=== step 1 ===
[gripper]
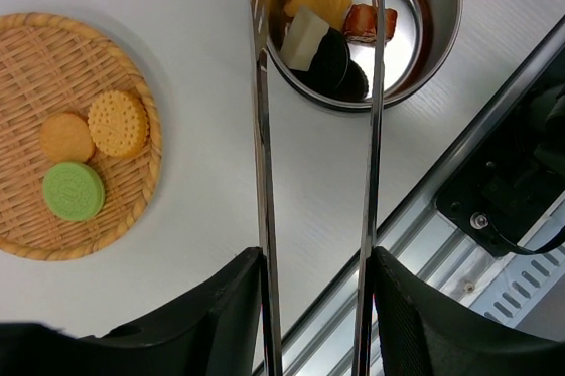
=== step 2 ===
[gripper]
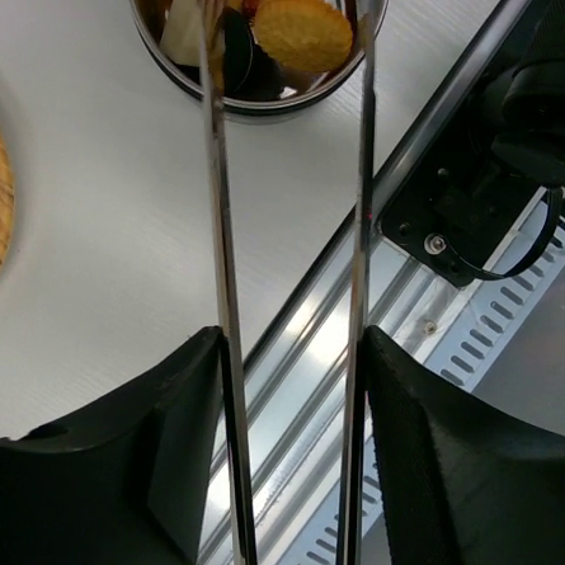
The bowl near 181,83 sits 0.149 m from the gripper's fingertips.
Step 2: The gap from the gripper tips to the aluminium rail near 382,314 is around 0.171 m.
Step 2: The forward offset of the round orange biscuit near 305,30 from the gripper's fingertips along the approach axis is 0.155 m.
